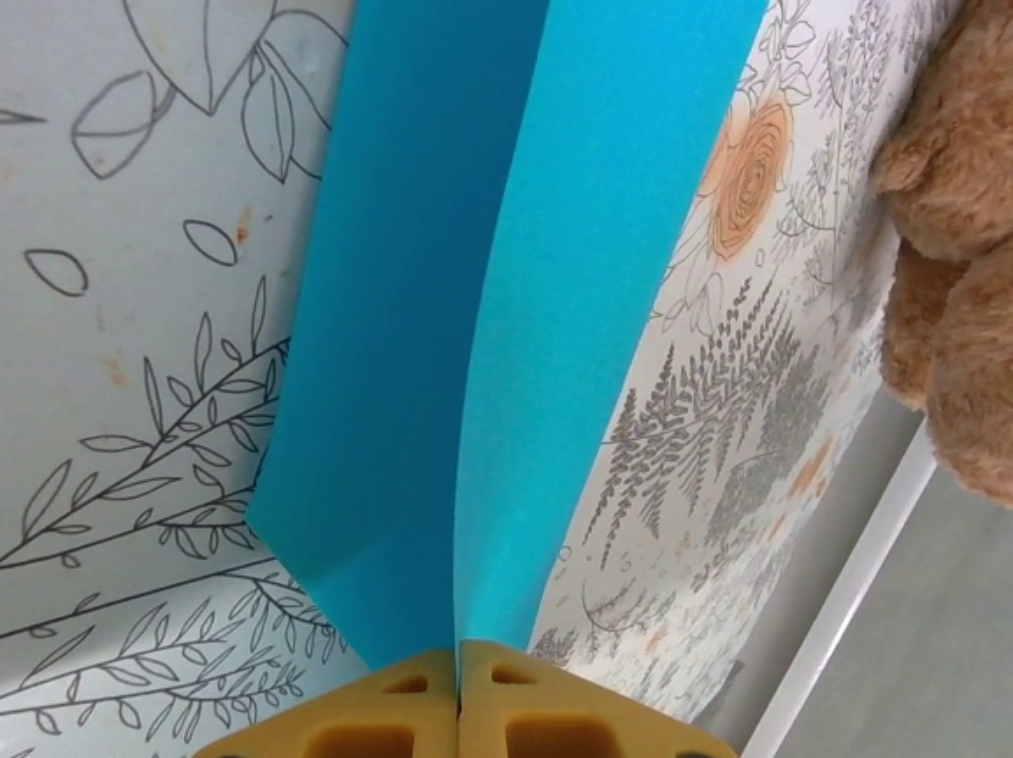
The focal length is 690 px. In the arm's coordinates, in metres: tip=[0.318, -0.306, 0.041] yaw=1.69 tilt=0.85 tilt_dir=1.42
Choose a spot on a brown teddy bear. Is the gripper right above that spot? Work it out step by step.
Brown teddy bear: pixel (941, 176)
Spot straight below the gripper: (315, 563)
Error right in the picture ≈ 0.253 m
Error up in the picture ≈ 0.004 m
Picture right, in the arm's axes = (cos(yaw), sin(yaw)) = (cos(1.69), sin(1.69)) = (-0.119, 0.993)
Picture up, in the arm's axes = (-sin(yaw), cos(yaw)) = (-0.993, -0.119)
Move = error right × picture right + error up × picture up = 0.253 × (-0.119, 0.993) + 0.004 × (-0.993, -0.119) = (-0.034, 0.251) m
Target = tip + move = (0.318, -0.306) + (-0.034, 0.251) = (0.284, -0.055) m
Distance to move = √((-0.034)² + 0.251²) = 0.253 m
Lined up (within 0.02 m)? 0.253 ≥ 0.02, so no
